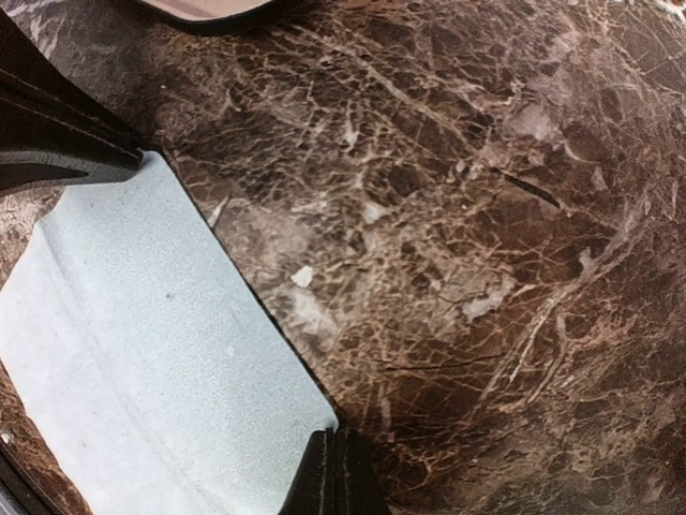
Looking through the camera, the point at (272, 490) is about 9.8cm away.
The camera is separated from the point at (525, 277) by 8.7cm.
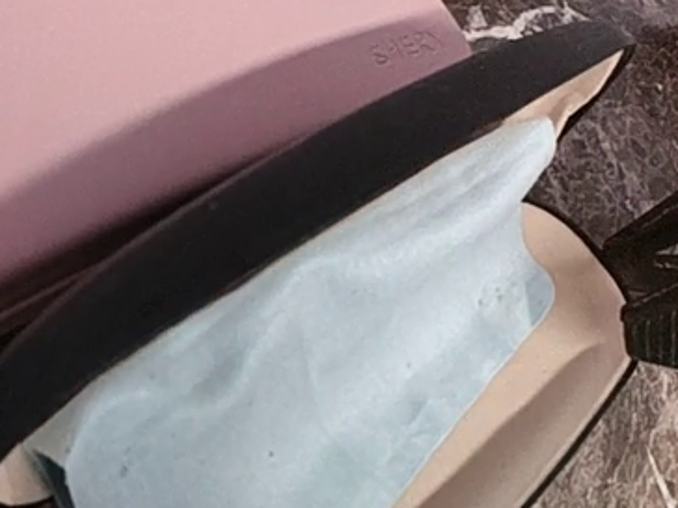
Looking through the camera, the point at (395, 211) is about 12.7cm away.
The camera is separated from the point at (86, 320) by 6.4cm.
